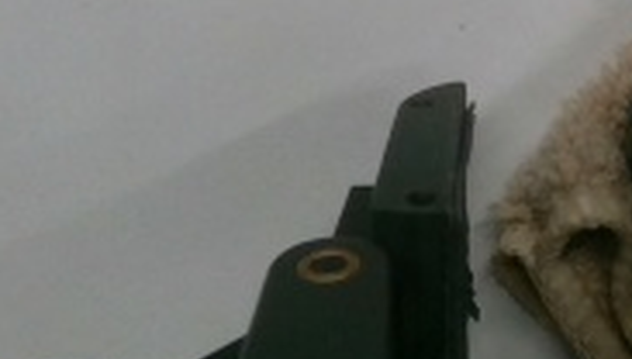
In this photo, does the surface at x=94, y=295 lie less than 20 centimeters from the point the shot was taken from? True or false? true
distance from camera to the surface at x=278, y=74? Round it. Tell me briefly. In this image, the depth of the surface at x=278, y=74 is roughly 12 centimeters.
Next, the distance between the surface at x=94, y=295 and the surface at x=319, y=77. Round it. Tell me briefly. The distance separating the surface at x=94, y=295 and the surface at x=319, y=77 is roughly 4 centimeters.
